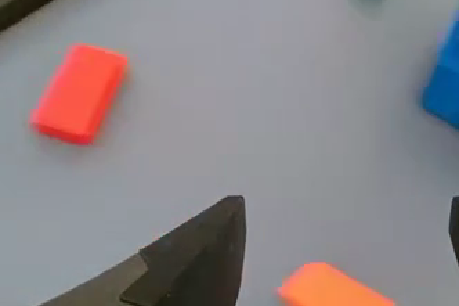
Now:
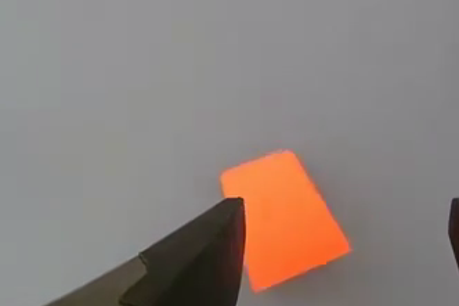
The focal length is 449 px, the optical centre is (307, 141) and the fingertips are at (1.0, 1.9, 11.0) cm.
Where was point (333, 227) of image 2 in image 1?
[376, 297]
